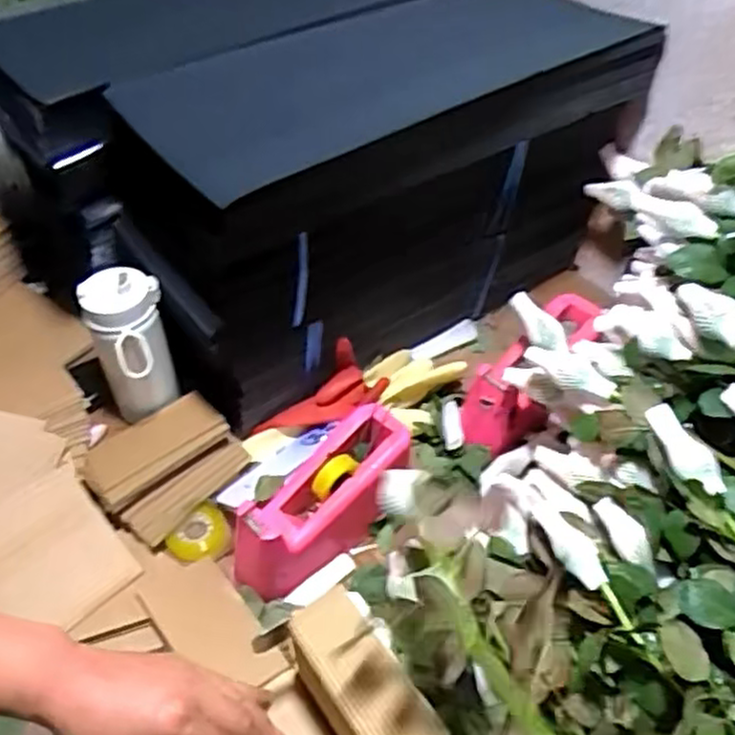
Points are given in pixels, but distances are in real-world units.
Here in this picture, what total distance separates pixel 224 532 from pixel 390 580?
178 mm

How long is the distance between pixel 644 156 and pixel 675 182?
0.225 metres

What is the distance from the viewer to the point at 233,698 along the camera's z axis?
514 mm

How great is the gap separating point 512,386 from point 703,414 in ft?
0.686

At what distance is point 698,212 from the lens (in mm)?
675

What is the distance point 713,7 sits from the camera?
76.1cm

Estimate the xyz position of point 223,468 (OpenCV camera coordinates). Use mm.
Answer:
(-156, 109, 786)

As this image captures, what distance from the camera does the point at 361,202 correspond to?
0.682m

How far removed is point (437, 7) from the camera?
833 mm

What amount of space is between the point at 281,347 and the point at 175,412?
15.0 centimetres

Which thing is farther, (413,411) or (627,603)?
(413,411)

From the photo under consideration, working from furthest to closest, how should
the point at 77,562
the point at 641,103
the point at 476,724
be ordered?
1. the point at 641,103
2. the point at 77,562
3. the point at 476,724

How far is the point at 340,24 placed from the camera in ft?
2.653

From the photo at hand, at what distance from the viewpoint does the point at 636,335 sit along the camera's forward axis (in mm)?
666

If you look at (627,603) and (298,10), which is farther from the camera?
(298,10)

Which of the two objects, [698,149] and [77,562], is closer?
[77,562]

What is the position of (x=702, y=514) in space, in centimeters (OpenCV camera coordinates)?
(25.1, 11.0, 55.8)

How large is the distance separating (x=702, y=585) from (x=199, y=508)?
0.478m

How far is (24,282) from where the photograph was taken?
1040mm

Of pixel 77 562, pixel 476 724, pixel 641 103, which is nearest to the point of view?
pixel 476 724

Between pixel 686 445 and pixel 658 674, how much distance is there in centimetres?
17.5

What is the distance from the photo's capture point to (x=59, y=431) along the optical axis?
2.605 feet

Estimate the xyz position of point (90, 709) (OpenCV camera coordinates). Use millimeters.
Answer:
(-176, 217, 464)
